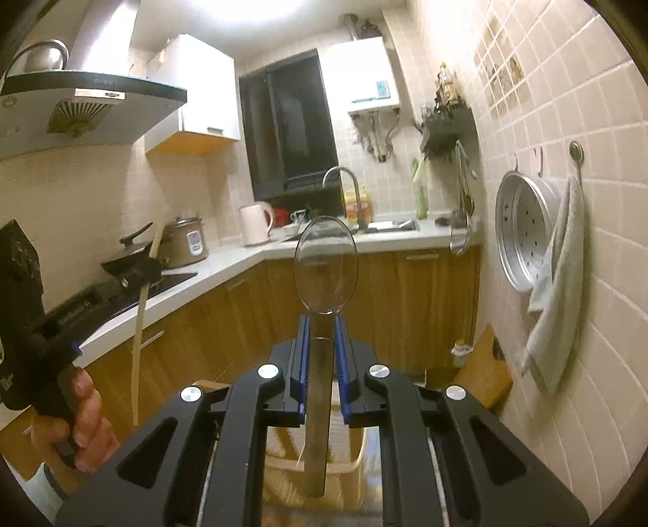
pixel x=327, y=184 or pixel x=320, y=337 in front	pixel x=320, y=337
the rice cooker at x=188, y=241 camera depth	1139 mm
the perforated steamer tray at x=523, y=235 camera depth	483 mm
distance from camera to the pink kettle at x=255, y=223	1339 mm
distance from camera to pixel x=395, y=294	1098 mm
distance between the perforated steamer tray at x=523, y=235 and the rice cooker at x=188, y=241	1363 mm
pixel x=390, y=232-pixel x=321, y=337 closer to camera	pixel x=321, y=337
pixel x=156, y=166 depth value	1153 mm
